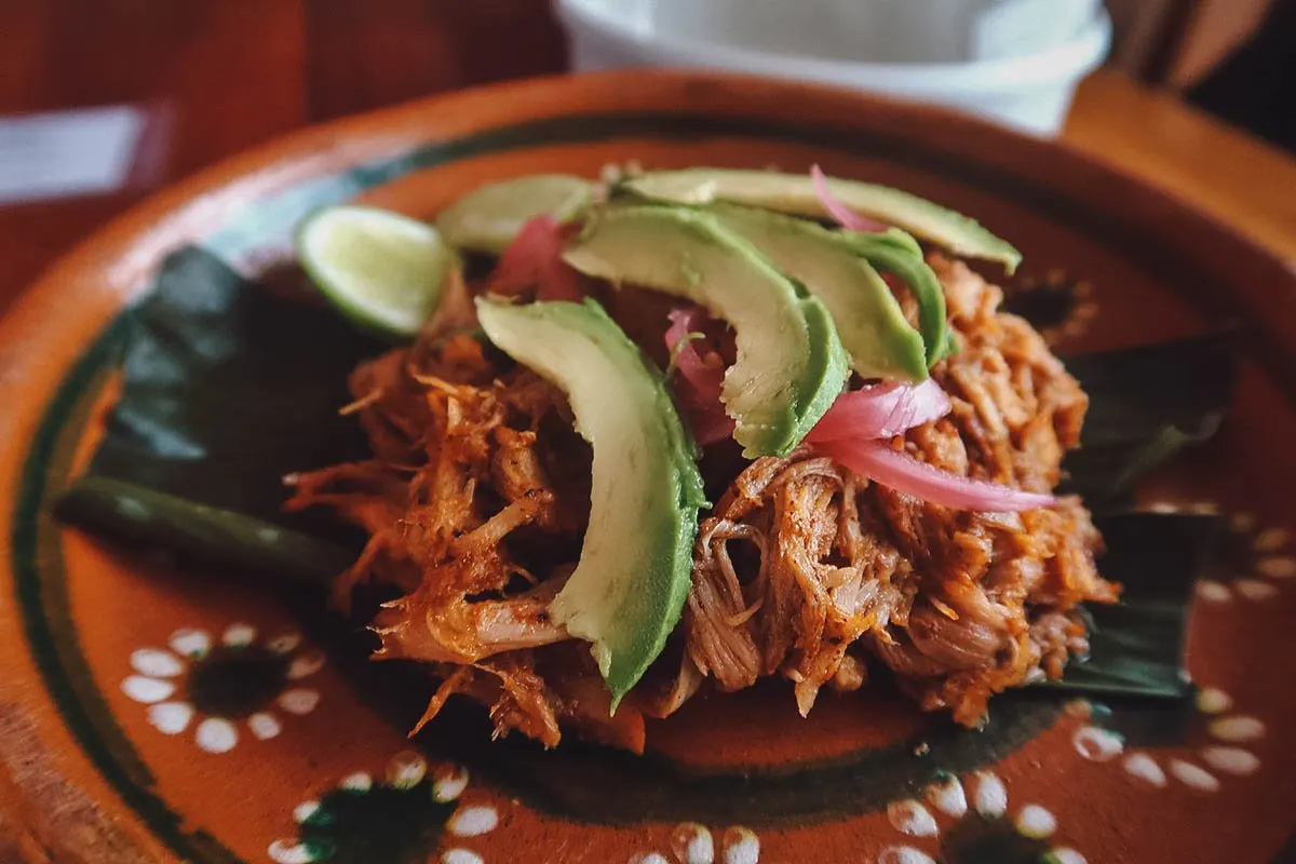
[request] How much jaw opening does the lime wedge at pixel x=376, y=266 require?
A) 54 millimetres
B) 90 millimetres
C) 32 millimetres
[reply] C
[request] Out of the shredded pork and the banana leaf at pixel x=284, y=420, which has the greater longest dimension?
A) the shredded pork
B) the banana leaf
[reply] B
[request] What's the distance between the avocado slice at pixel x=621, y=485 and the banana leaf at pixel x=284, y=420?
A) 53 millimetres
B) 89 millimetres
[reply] B
